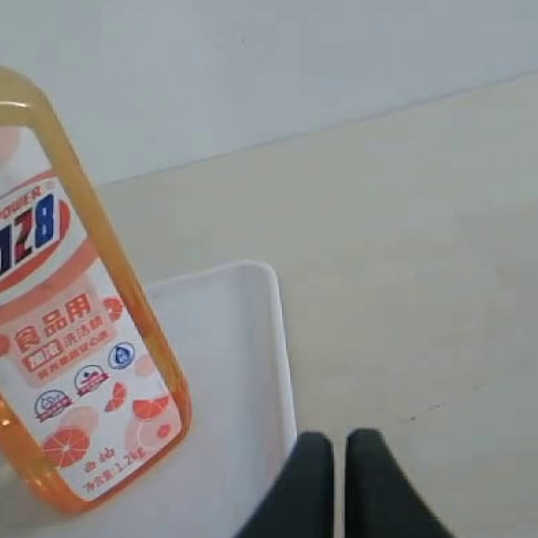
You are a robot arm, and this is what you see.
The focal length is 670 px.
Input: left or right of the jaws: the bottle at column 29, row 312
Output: left
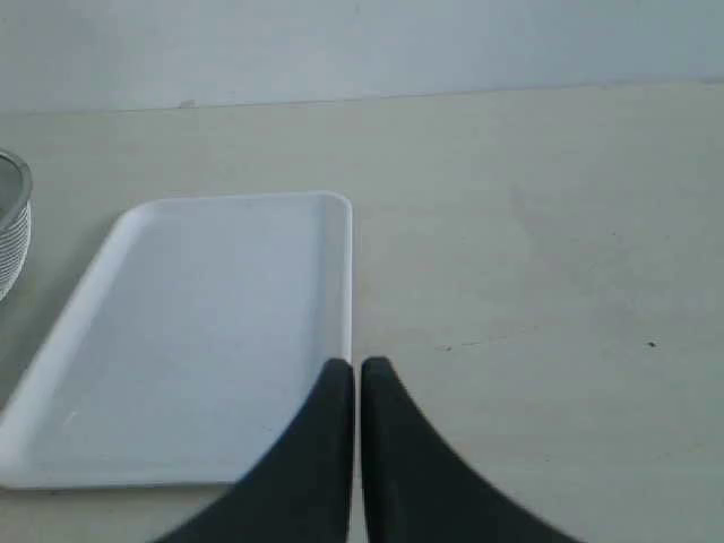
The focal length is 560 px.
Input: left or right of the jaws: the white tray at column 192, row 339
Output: left
